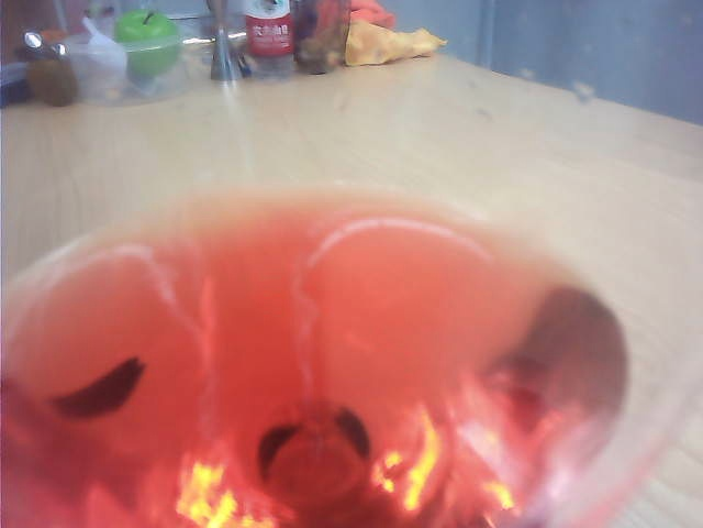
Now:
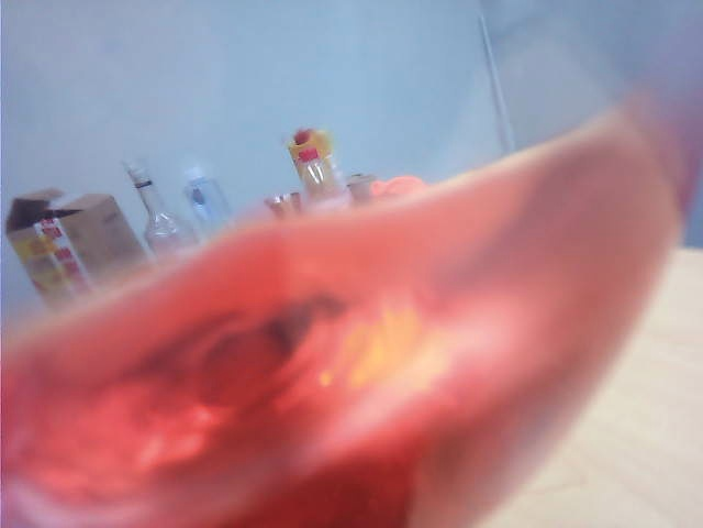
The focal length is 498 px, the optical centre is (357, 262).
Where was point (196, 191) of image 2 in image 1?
out of view
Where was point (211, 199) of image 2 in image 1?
out of view
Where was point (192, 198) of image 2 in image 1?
out of view
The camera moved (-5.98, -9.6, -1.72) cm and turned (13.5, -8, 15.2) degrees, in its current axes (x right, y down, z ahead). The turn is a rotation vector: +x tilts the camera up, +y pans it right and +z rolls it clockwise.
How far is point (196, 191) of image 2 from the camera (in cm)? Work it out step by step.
In image 1: out of view, so can't triangulate
Estimated depth: about 112.3 cm
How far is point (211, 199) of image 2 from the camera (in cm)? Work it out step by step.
In image 1: out of view, so can't triangulate
Estimated depth: about 113.6 cm
